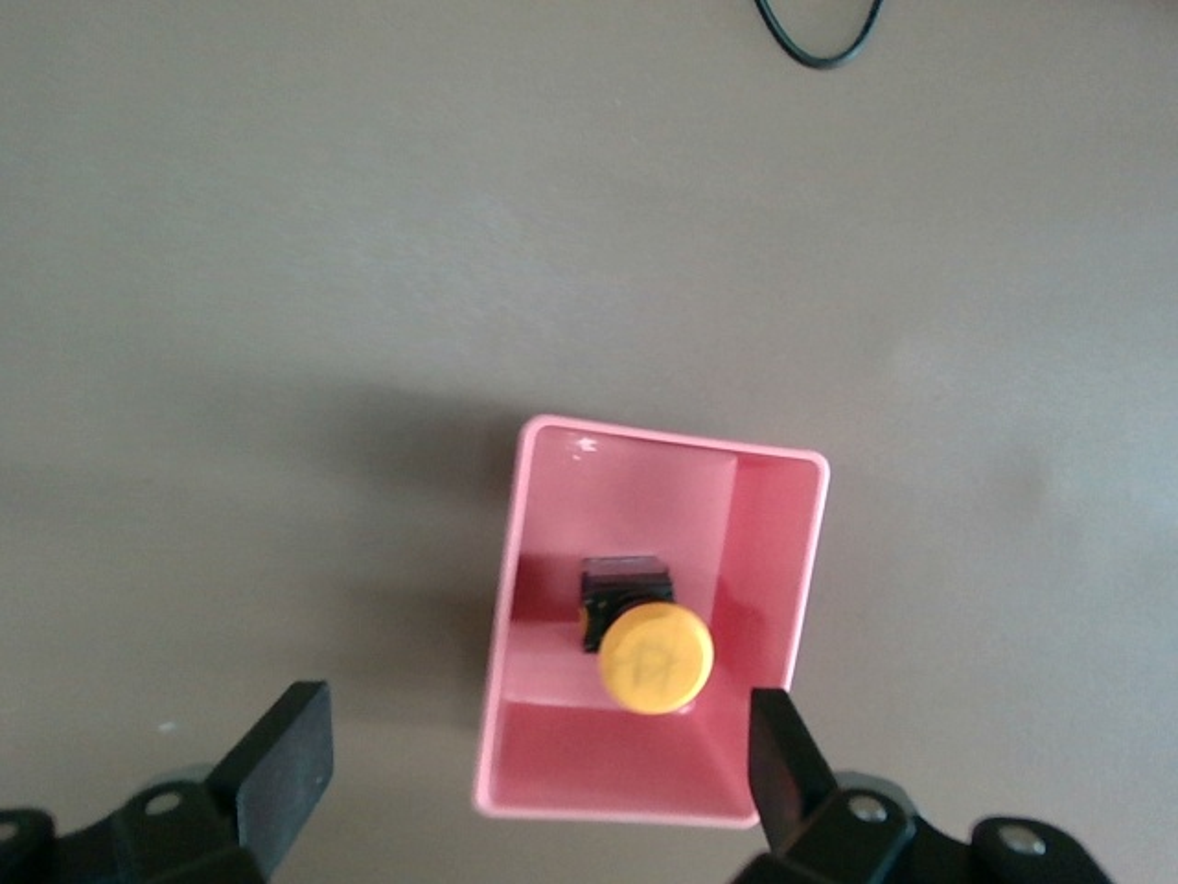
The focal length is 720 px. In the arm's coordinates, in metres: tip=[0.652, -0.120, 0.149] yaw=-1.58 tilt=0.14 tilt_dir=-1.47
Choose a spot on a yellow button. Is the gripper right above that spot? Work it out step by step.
Yellow button: at (656, 654)
Where the gripper would land: (519, 549)
Offset right in the picture ~ 0.042 m
Offset up in the picture ~ -0.019 m
Picture right, in the arm's axes = (cos(yaw), sin(yaw)) = (cos(-1.58), sin(-1.58)) = (-0.009, -1.000)
Picture up, in the arm's axes = (-sin(yaw), cos(yaw)) = (1.000, -0.009)
Move = offset right * picture right + offset up * picture up = 0.042 * (-0.009, -1.000) + (-0.019) * (1.000, -0.009) = (-0.019, -0.042) m
Goal = tip + move = (0.652, -0.120) + (-0.019, -0.042) = (0.633, -0.162) m
Length of the move = sqrt((-0.019)**2 + (-0.042)**2) = 0.046 m
Lined up (within 0.02 m)? 0.046 >= 0.02, so no
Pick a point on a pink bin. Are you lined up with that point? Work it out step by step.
Pink bin: at (726, 511)
Where the gripper would land: (519, 549)
Offset right in the picture ~ 0.092 m
Offset up in the picture ~ 0.014 m
Picture right, in the arm's axes = (cos(yaw), sin(yaw)) = (cos(-1.58), sin(-1.58)) = (-0.009, -1.000)
Picture up, in the arm's axes = (-sin(yaw), cos(yaw)) = (1.000, -0.009)
Move = offset right * picture right + offset up * picture up = 0.092 * (-0.009, -1.000) + 0.014 * (1.000, -0.009) = (0.013, -0.092) m
Goal = tip + move = (0.652, -0.120) + (0.013, -0.092) = (0.665, -0.212) m
Length of the move = sqrt(0.013**2 + (-0.092)**2) = 0.093 m
Lined up (within 0.02 m)? 0.093 >= 0.02, so no
